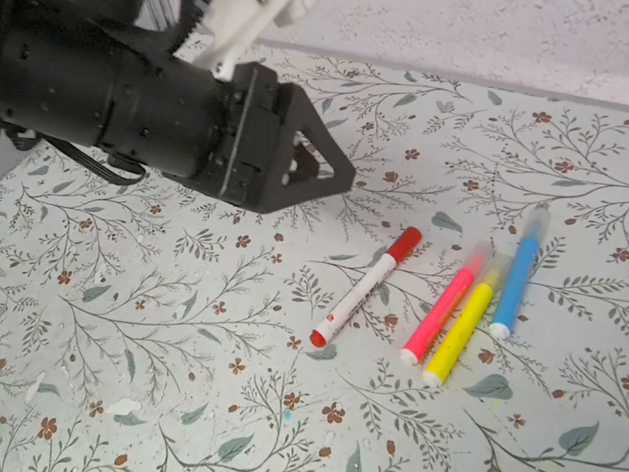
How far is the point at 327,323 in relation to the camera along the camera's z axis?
421 millimetres

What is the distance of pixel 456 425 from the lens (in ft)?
1.224

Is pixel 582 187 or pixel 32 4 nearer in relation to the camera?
pixel 32 4

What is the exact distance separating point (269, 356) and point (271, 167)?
0.716ft

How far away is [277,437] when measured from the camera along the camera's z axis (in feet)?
1.233

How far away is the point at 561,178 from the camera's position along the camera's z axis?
51.1cm

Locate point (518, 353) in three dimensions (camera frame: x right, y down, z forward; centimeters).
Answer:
(15.8, 8.7, 40.3)

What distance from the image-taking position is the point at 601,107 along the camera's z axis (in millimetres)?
569

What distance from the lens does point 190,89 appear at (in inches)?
9.06

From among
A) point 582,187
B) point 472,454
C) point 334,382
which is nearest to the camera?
point 472,454

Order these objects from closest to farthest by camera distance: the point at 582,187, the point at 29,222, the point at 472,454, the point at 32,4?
the point at 32,4 < the point at 472,454 < the point at 582,187 < the point at 29,222

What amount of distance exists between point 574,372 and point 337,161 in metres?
0.247

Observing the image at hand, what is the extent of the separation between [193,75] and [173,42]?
0.017 m

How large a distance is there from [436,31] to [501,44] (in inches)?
3.17

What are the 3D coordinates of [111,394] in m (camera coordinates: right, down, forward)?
(-0.187, 0.136, 0.409)

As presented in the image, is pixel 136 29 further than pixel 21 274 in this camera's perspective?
No

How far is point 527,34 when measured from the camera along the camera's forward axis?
60.1 centimetres

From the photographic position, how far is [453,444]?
365mm

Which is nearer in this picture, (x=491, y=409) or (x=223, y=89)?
(x=223, y=89)

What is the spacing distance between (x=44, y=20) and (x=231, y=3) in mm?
102

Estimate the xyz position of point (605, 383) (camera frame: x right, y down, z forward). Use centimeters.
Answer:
(21.1, 10.2, 38.4)

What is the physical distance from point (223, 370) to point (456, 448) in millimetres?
194

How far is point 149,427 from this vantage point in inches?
15.29
